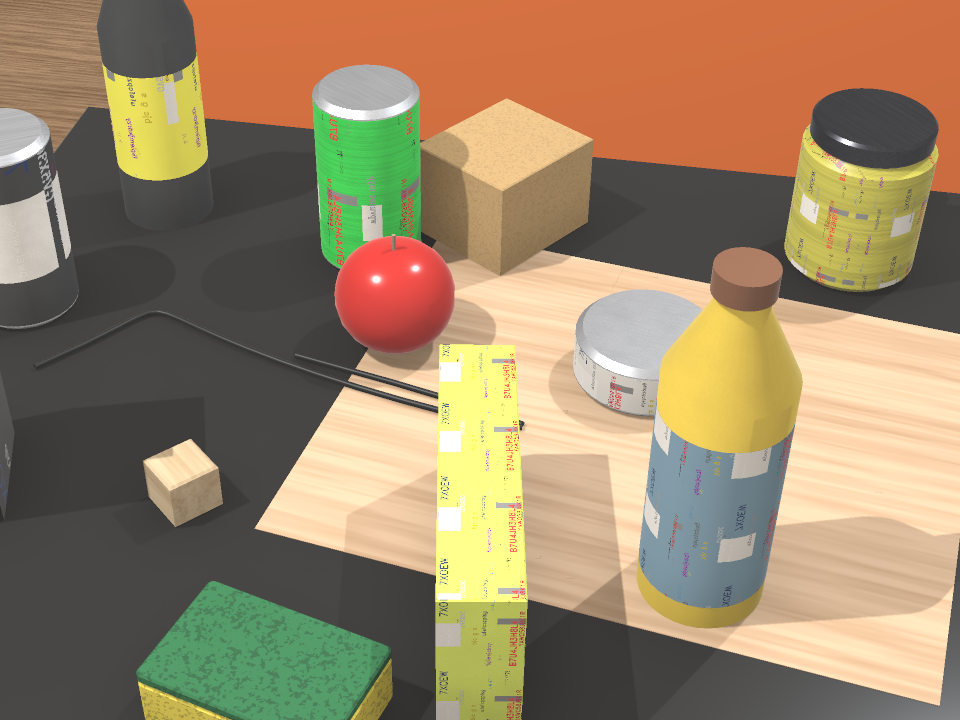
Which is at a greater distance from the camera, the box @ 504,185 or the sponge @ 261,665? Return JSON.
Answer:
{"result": "box"}
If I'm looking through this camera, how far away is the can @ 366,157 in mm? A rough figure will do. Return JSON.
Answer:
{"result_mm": 925}
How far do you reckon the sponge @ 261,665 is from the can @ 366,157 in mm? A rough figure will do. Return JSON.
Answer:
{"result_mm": 354}
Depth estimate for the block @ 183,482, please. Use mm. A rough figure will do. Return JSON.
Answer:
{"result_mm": 792}
